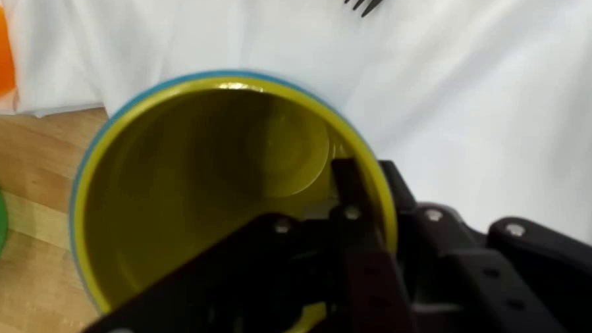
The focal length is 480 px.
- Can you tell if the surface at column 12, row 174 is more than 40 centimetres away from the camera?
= No
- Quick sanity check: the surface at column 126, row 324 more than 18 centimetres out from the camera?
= No
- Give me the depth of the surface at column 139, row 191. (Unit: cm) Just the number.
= 18.0
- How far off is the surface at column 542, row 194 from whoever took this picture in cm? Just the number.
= 28.9
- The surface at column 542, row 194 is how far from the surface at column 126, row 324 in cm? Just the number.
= 26.8
